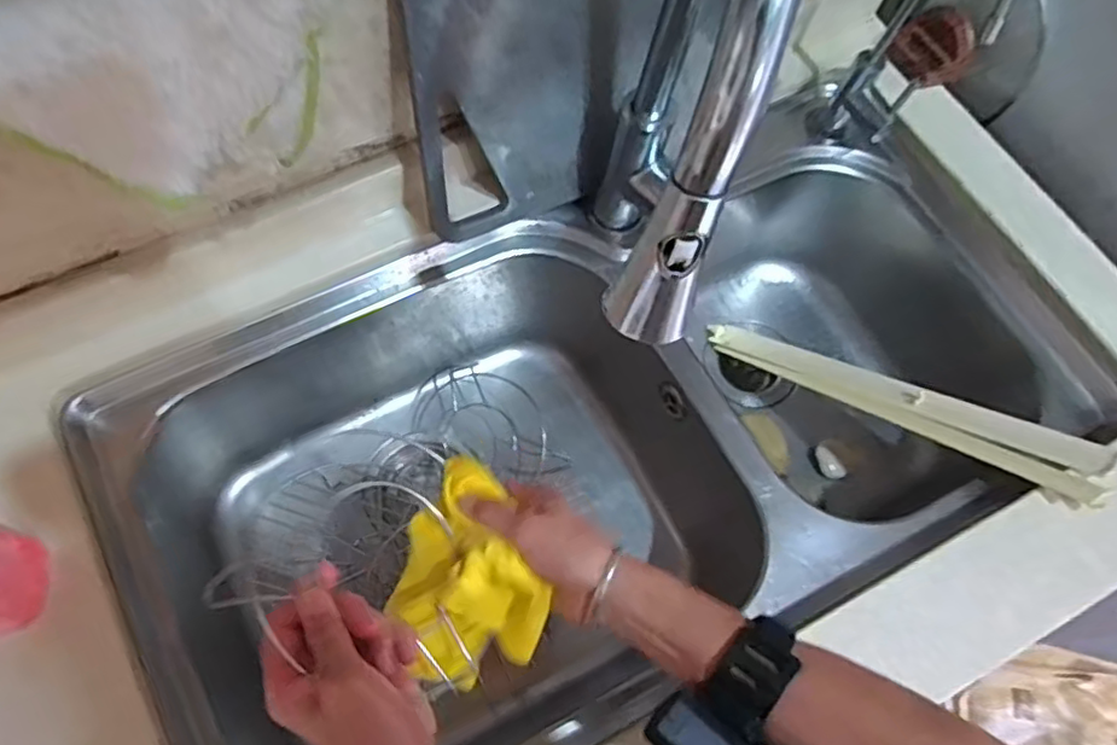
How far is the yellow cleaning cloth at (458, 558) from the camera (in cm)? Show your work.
Edge pixels: (444, 462), (533, 658)
Physical span ≈ 14.7 cm
Apparent span = √((533 − 444)² + (658 − 462)²) = 215 px
Focal length ≈ 680 px
Distance from the camera = focal length × physical span ÷ apparent span = 680 × 14.7 ÷ 215 = 46.5 cm
